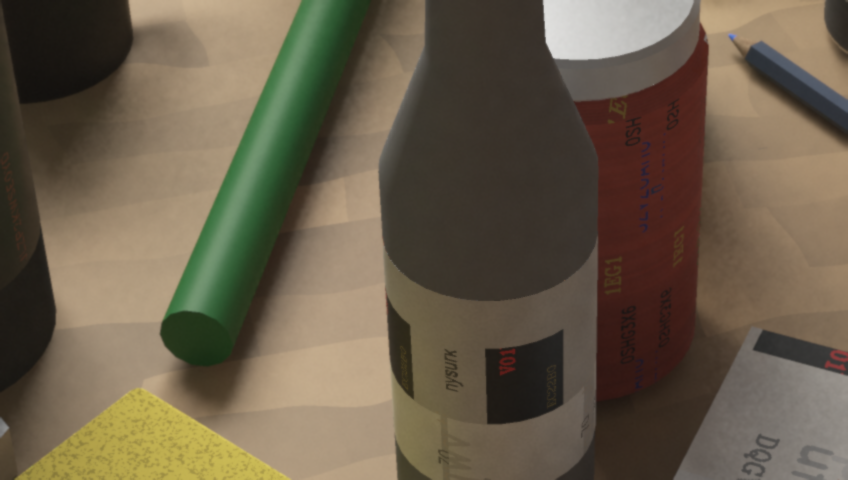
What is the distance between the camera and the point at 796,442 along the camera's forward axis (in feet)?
2.375

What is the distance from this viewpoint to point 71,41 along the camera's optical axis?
90.7 centimetres

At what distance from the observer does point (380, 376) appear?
2.615 feet

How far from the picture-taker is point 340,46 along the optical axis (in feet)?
2.973

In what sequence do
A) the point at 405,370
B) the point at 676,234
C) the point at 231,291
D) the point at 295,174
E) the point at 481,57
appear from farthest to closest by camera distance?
the point at 295,174 → the point at 231,291 → the point at 676,234 → the point at 405,370 → the point at 481,57

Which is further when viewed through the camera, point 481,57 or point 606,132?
point 606,132

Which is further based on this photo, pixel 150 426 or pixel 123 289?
pixel 123 289

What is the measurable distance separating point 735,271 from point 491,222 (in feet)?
0.706

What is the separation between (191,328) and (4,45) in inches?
4.46

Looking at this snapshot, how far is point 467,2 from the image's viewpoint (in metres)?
0.607

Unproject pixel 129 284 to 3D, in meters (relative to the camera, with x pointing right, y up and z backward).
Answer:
(-0.102, -0.015, -0.837)

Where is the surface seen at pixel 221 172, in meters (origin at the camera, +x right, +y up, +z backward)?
(-0.074, 0.025, -0.882)

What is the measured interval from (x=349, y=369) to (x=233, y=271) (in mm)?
51

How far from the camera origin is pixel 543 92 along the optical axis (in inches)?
24.79

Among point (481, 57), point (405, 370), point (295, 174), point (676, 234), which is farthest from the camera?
point (295, 174)

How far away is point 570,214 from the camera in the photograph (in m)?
0.644

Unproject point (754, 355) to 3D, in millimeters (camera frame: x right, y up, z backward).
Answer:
(103, -36, -753)

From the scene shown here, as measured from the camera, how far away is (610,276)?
0.742 m

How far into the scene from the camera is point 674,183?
73.2 cm

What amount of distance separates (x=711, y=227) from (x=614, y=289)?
0.112m

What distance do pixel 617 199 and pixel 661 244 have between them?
1.14 inches

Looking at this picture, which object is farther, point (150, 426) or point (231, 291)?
point (231, 291)

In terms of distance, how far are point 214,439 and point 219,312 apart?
77mm
